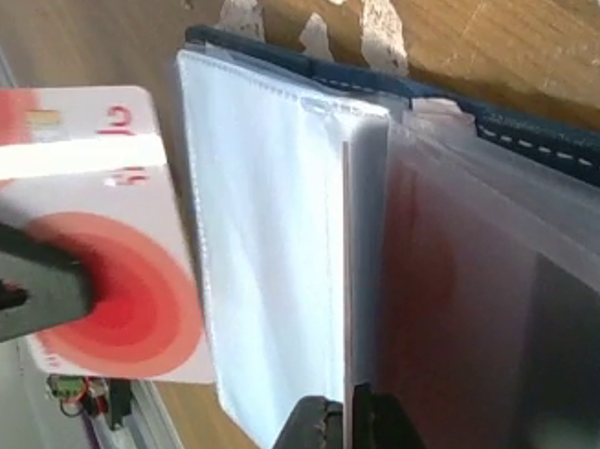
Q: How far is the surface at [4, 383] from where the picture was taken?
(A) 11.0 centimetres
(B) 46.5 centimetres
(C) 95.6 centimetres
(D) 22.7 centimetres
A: C
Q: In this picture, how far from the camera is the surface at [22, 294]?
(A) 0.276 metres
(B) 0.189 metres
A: B
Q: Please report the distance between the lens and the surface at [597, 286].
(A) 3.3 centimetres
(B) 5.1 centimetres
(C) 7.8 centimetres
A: C
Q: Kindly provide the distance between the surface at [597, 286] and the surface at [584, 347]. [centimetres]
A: 0.8 centimetres.
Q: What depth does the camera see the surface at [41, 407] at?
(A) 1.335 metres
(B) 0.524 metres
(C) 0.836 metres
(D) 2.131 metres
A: C
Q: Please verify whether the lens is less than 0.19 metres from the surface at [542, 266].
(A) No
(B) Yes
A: B
